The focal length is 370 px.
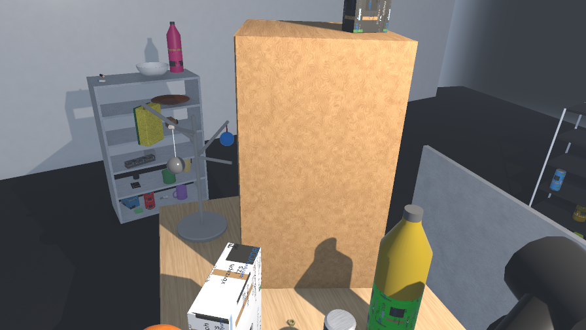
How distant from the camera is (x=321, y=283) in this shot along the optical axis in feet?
2.816

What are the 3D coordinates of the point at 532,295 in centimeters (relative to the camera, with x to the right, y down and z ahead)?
(26.9, 14.6, 41.6)

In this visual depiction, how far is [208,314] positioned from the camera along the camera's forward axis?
52.0 centimetres

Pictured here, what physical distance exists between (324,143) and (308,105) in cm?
8.2

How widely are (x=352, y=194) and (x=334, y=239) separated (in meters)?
0.118

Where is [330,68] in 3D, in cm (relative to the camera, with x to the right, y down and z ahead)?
(6.5, -16.8, 64.5)

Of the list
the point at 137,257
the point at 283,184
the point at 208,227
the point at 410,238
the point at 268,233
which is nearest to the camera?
the point at 410,238

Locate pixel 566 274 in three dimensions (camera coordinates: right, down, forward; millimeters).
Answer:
(295, 118, 400)

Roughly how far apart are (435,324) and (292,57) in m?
0.618

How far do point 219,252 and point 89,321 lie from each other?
1.207 meters

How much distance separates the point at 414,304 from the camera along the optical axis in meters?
0.641

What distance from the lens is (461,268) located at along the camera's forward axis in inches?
50.35

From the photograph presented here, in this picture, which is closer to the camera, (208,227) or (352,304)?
(352,304)

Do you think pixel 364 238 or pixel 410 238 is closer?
pixel 410 238

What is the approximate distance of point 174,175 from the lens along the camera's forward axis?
2569 millimetres

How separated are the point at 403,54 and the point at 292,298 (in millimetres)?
561

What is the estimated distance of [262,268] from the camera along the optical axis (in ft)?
2.726

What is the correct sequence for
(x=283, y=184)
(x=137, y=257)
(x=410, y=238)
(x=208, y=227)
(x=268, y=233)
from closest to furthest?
(x=410, y=238)
(x=283, y=184)
(x=268, y=233)
(x=208, y=227)
(x=137, y=257)

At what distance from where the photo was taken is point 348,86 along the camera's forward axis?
2.164ft

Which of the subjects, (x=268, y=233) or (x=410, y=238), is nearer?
(x=410, y=238)

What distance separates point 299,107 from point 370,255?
0.378 m

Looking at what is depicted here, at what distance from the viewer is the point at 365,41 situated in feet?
2.060

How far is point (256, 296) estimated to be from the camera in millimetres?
670
